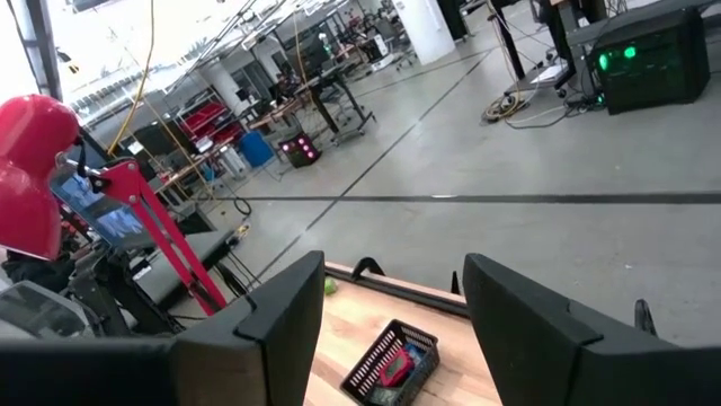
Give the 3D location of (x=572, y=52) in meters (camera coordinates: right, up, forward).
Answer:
(1.679, 1.215, 2.880)

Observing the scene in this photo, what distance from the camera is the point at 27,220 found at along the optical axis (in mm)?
278

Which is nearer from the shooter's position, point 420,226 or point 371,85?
point 420,226

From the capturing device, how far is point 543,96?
140.38 inches

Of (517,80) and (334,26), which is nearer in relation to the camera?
(517,80)

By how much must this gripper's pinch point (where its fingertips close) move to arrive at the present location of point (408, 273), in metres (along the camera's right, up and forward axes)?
(0.295, -0.425, 2.281)

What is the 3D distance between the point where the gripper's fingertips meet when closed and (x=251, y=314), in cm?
5.2

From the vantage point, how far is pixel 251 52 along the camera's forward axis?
5773 millimetres

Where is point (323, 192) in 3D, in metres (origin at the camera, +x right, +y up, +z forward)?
(-0.457, 0.160, 4.444)

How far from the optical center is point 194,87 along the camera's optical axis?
5.643m

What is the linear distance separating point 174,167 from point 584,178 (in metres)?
5.474

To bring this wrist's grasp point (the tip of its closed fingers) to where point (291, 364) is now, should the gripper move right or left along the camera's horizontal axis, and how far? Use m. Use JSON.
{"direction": "left", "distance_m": 0.025}

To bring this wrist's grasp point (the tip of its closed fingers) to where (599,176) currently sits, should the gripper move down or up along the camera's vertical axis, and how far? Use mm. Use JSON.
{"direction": "up", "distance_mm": 196}

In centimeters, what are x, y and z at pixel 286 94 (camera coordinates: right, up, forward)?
(-117.9, 175.2, 574.9)

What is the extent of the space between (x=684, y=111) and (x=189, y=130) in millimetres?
5890

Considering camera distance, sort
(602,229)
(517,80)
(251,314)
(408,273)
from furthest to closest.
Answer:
(517,80) → (408,273) → (602,229) → (251,314)

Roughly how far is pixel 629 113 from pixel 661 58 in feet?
1.322

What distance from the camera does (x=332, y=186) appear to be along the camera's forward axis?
14.541 ft

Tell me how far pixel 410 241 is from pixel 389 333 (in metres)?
2.034

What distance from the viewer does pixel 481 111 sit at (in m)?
4.020

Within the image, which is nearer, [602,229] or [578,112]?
[602,229]

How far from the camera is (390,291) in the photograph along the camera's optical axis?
0.826m

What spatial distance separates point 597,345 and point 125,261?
906 mm

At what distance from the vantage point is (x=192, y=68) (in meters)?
5.541

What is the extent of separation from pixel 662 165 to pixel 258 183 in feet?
18.065

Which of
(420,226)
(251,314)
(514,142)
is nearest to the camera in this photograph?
(251,314)

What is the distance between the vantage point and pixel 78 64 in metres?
4.704
